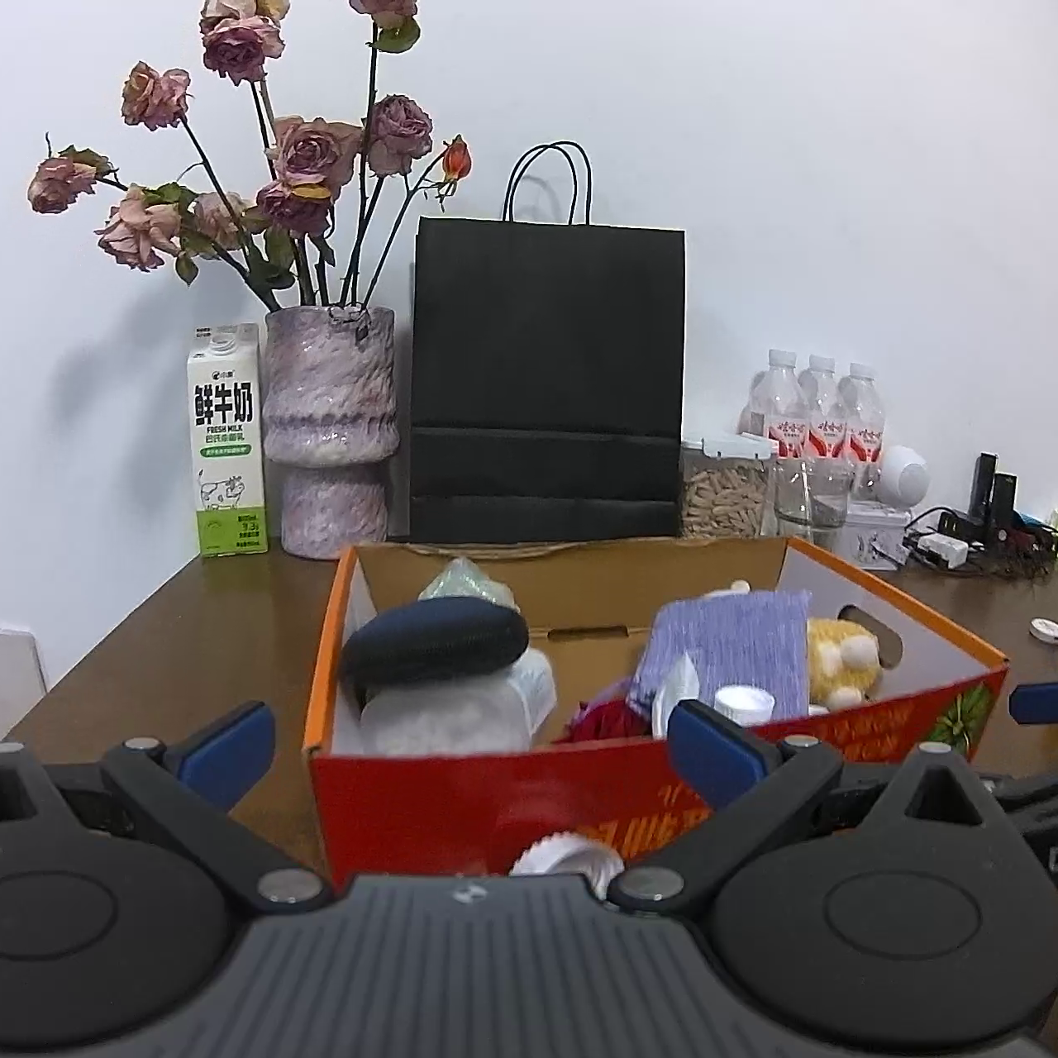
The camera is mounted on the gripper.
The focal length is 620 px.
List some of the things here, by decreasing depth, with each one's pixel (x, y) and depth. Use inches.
clear plastic bottle: [826, 412]; 24.2 in
clear plastic bottle: [778, 408]; 24.0 in
green white milk carton: [226, 480]; 22.5 in
clear plastic jar: [726, 478]; 22.4 in
black paper bag: [547, 363]; 21.1 in
marbled flower vase: [329, 406]; 20.7 in
dried pink rose: [212, 218]; 19.3 in
red cardboard box: [592, 608]; 16.6 in
dried pink rose: [301, 216]; 16.6 in
dried pink rose: [401, 131]; 15.9 in
dried pink rose: [316, 152]; 15.1 in
dried pink rose: [134, 234]; 15.0 in
dried pink rose: [58, 182]; 15.0 in
dried pink rose: [154, 100]; 14.3 in
purple cloth: [757, 638]; 11.8 in
yellow plush toy: [844, 664]; 11.6 in

